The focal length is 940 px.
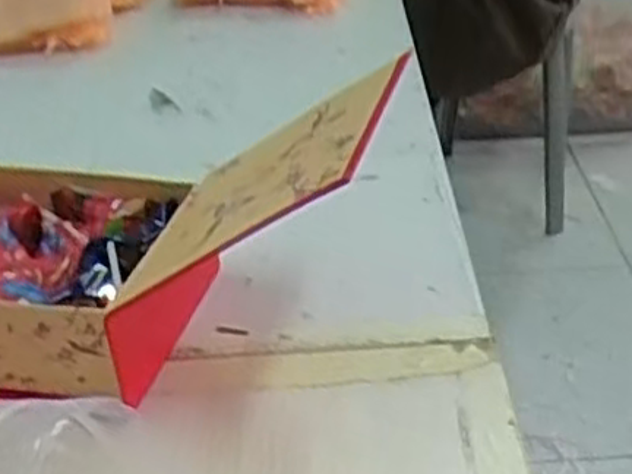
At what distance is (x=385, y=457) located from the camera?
408 mm

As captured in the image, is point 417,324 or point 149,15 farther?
point 149,15

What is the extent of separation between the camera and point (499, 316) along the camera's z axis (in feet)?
5.059

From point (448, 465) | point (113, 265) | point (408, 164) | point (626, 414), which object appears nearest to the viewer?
point (448, 465)

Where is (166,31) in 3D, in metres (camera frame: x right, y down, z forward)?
(-0.129, -0.178, 0.825)

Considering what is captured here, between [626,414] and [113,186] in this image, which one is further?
[626,414]

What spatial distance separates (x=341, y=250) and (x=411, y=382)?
109mm

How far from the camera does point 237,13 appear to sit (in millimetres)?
859

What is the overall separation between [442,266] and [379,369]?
9.1cm

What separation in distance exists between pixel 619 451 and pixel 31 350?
3.553 ft

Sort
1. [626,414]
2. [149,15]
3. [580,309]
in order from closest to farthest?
[149,15], [626,414], [580,309]

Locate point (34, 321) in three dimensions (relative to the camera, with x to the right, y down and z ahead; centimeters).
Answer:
(-12.2, 3.7, 41.9)

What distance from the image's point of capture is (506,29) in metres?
1.595

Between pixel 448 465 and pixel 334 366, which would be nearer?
pixel 448 465

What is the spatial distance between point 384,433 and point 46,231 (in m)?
0.203

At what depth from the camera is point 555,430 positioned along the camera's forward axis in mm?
1356

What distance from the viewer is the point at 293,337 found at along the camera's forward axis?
47.4 centimetres

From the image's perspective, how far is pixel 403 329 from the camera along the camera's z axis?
47.8cm

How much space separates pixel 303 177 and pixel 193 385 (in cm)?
13.6

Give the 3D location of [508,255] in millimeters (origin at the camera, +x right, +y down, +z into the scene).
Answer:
(360, 34, 1737)

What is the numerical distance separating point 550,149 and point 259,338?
5.457 ft

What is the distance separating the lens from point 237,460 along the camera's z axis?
16.21 inches

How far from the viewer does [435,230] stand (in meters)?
0.554
